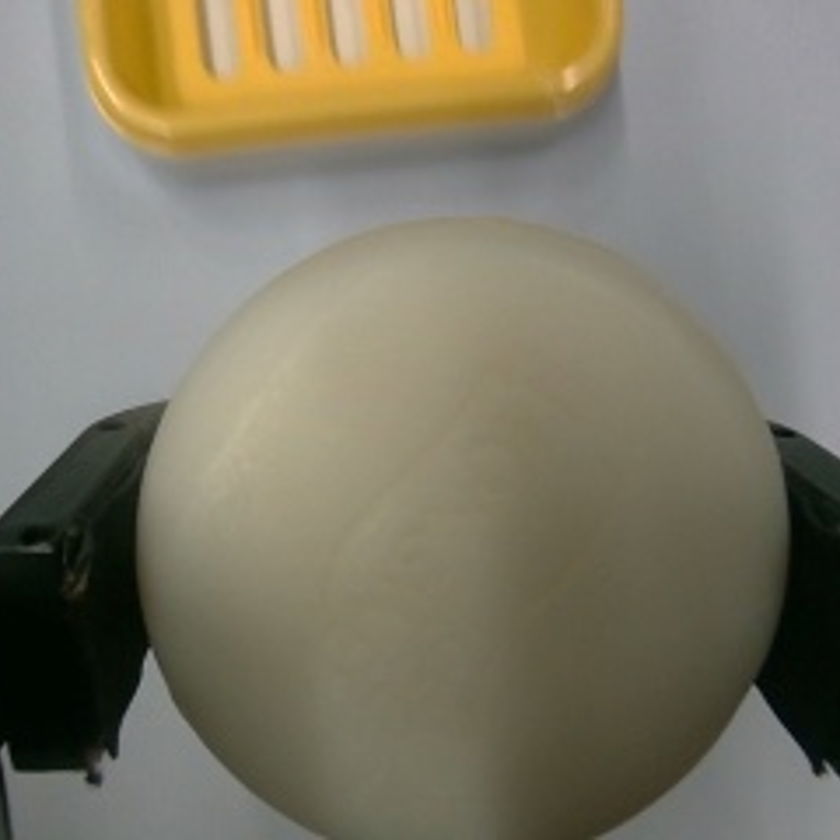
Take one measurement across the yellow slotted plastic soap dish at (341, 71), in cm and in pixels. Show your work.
Real size ≈ 12.3 cm
Edges: (89, 78), (607, 78)
Apparent size = 607 − 89 = 518 px
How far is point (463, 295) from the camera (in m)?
0.065
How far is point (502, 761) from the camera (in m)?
0.064
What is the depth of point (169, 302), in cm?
21.4
